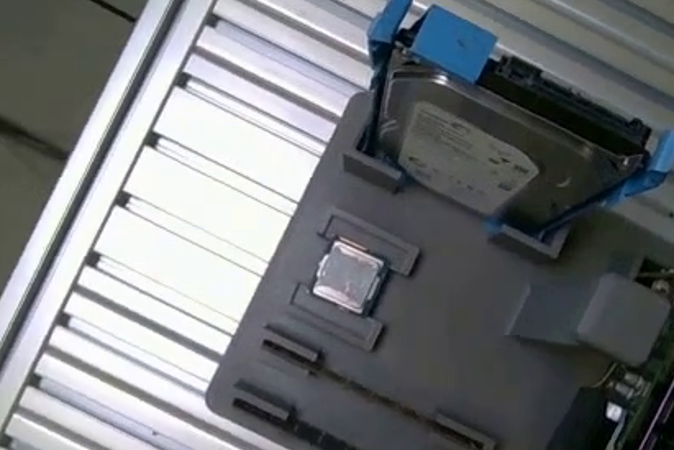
[request] How wide do my fingers need to spread to hold the small square silver processor chip?
[reply] 3 centimetres
